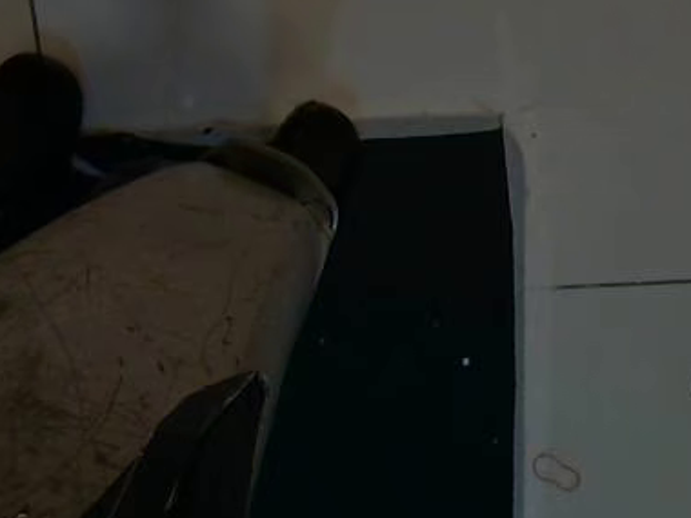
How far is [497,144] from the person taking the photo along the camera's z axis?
0.634m

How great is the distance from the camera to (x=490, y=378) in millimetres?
678

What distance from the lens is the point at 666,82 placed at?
24.64 inches

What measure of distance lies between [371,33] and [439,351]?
28.4cm

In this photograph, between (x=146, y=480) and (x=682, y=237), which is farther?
(x=682, y=237)

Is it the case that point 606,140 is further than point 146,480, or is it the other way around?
point 606,140

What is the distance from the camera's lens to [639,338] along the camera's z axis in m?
0.667

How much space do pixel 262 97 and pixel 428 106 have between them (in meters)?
0.138

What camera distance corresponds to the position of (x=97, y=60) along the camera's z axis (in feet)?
2.058

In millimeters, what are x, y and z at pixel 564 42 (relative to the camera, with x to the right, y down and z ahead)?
(188, -186, 623)

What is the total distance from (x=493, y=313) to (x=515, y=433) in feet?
0.404

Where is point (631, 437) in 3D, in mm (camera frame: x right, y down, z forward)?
(279, 173, 687)

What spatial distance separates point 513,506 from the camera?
70.8cm

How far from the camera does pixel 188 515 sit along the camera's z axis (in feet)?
0.271

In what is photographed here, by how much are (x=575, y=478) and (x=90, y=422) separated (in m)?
0.666

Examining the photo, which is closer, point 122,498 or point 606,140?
point 122,498

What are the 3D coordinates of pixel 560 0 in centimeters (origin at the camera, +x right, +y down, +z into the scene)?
(18.3, -21.9, 61.8)

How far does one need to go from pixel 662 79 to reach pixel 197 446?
63.9cm

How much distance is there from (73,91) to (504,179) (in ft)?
1.183

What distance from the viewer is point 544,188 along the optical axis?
640mm

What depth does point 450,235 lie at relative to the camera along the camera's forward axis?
64.7cm
